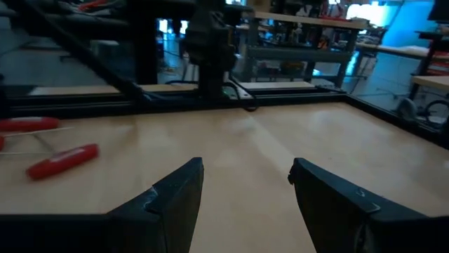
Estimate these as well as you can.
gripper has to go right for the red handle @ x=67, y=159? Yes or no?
no

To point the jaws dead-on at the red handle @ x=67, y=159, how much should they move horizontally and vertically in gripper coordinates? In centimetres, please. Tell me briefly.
Move 20.4 cm to the left and 7.7 cm down.

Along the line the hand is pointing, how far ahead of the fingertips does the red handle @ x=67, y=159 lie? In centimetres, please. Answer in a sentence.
Projected onto the approach axis, the distance from the fingertips to the red handle @ x=67, y=159 comes to 14.7 cm.

